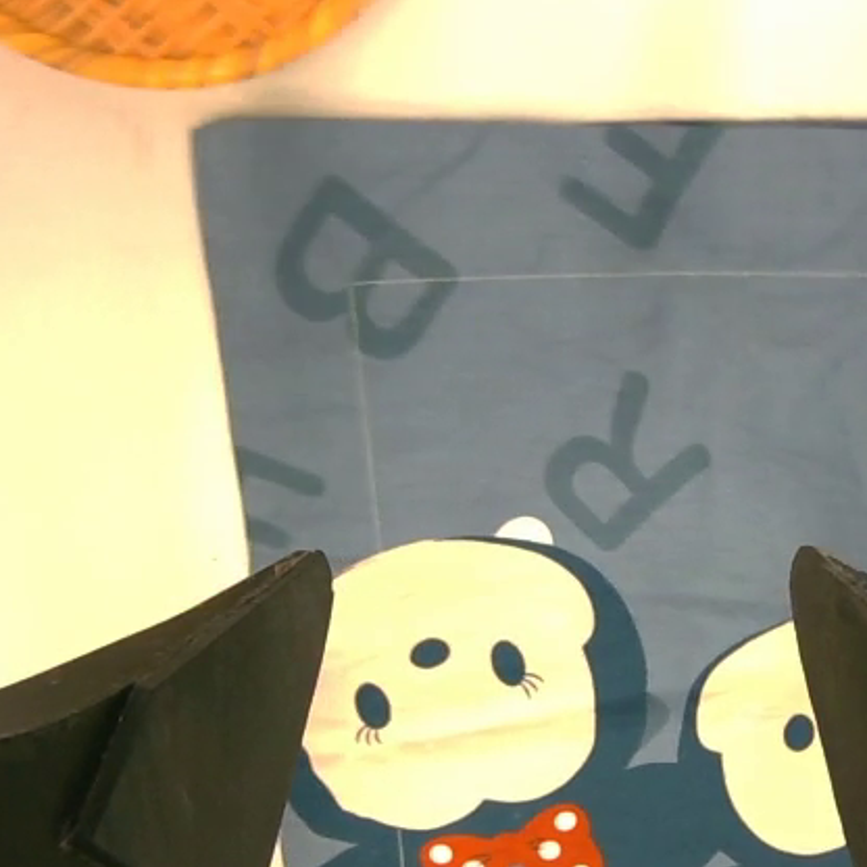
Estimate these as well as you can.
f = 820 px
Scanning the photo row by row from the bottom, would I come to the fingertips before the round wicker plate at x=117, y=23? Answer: Yes
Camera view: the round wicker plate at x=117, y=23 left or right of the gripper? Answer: Left
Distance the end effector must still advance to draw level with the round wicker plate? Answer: 172 mm
